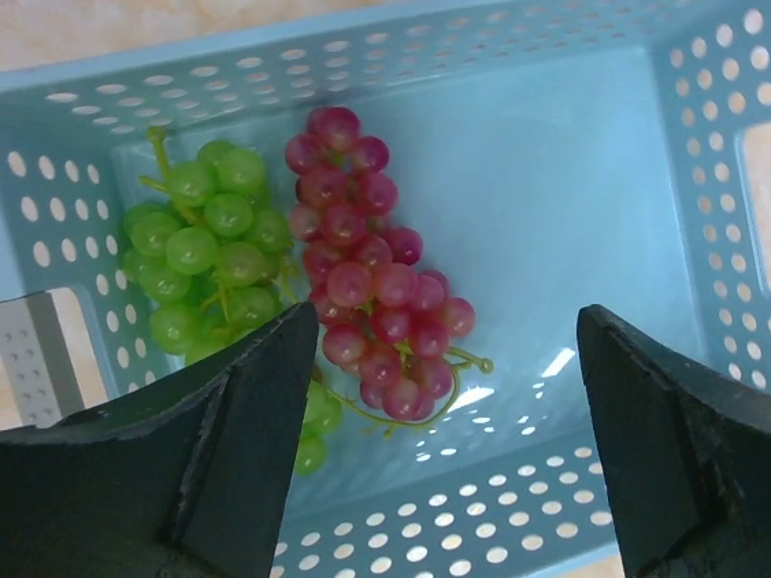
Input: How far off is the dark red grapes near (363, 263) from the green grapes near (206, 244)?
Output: approx 2.4 inches
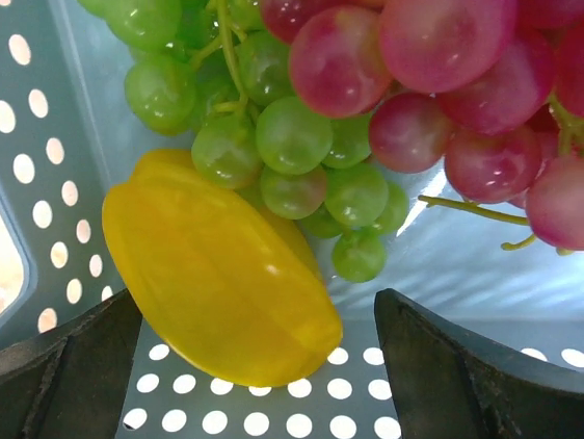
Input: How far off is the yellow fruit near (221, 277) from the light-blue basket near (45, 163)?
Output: approx 3.0 inches
